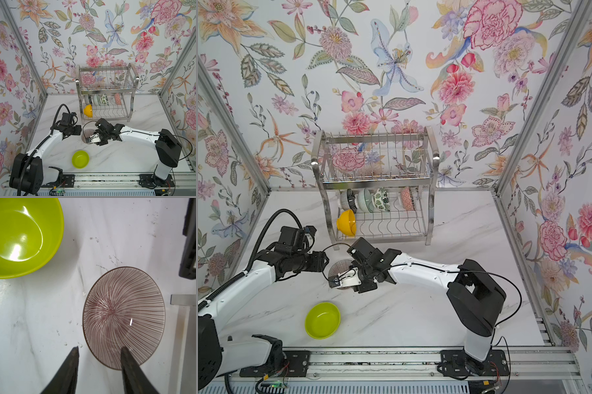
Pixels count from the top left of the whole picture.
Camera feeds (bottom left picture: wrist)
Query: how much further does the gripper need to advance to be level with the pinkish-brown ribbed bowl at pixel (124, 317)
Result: 79 millimetres
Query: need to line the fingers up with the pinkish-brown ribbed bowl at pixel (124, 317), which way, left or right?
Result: right
